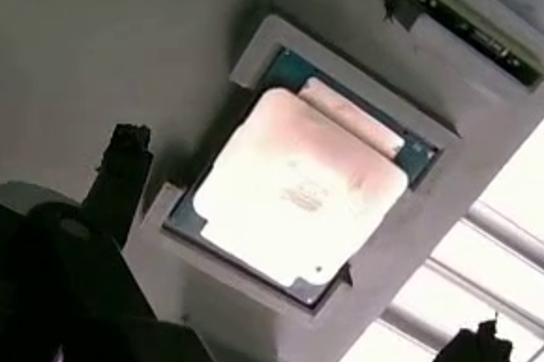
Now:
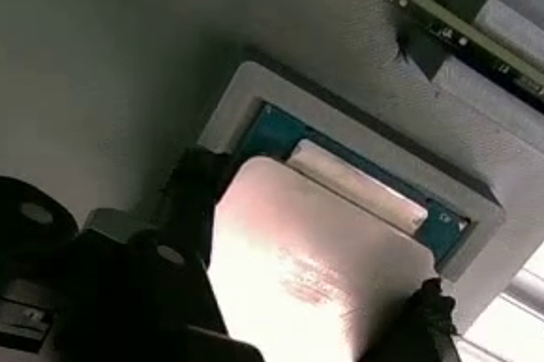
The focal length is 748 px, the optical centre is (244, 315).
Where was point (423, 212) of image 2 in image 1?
[400, 141]
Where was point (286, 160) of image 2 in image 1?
[297, 93]
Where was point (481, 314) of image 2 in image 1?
[445, 235]
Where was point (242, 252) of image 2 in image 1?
[255, 166]
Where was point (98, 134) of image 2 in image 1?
[149, 71]
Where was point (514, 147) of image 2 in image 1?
[475, 94]
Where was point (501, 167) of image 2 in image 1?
[462, 107]
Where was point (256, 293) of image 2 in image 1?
[269, 199]
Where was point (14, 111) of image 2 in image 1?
[84, 50]
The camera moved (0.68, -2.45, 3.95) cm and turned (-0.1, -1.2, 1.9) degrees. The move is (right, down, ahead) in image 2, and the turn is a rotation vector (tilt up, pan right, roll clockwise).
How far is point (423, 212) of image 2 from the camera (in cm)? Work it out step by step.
Same point in image 1: (400, 141)
Lens distortion: small
Corrected for the turn = (400, 141) rotated by (0.1, 1.2, -1.9) degrees = (411, 133)
Shift in y = 133 − 212 = -79 px
Pixels from centre = 133 − 315 = -182 px
Depth = (focal length × move down − pixels from centre × move ahead) ÷ shift = (748 × (-2.45) − (-182) × 3.95) ÷ (-79) = (-1832.6 − (-718.9)) ÷ (-79) = -1113.7 ÷ (-79) = 14.1 cm
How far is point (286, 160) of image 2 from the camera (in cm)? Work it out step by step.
Same point in image 1: (297, 93)
Lens distortion: small
Corrected for the turn = (297, 93) rotated by (0.1, 1.2, -1.9) degrees = (305, 89)
Shift in y = 89 − 160 = -71 px
Pixels from centre = 89 − 315 = -226 px
Depth = (focal length × move down − pixels from centre × move ahead) ÷ shift = (748 × (-2.45) − (-226) × 3.95) ÷ (-71) = (-1832.6 − (-892.7)) ÷ (-71) = -939.9 ÷ (-71) = 13.2 cm
